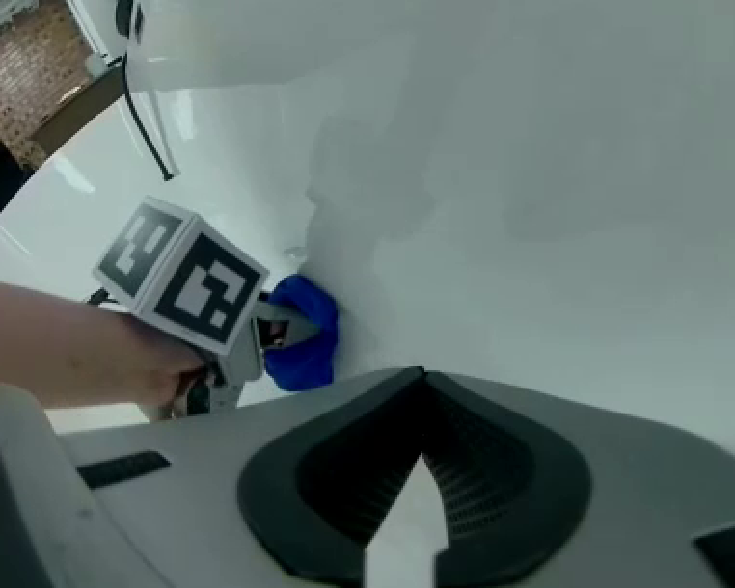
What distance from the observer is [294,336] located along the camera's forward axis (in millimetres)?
265

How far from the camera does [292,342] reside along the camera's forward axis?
268mm

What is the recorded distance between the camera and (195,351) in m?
0.186

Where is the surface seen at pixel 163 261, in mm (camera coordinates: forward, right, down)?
(148, -111, -13)

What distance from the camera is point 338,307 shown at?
0.273 metres

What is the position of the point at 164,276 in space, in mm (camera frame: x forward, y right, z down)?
(148, -109, -5)

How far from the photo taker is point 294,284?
0.292m

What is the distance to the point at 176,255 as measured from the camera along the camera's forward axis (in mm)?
149

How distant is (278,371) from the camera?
0.295 meters

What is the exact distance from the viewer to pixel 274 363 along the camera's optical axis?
290 millimetres

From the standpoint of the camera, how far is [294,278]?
0.296m
